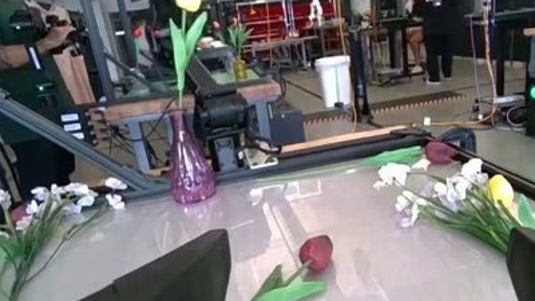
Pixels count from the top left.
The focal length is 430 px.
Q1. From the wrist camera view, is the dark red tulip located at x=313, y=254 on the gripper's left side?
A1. Yes

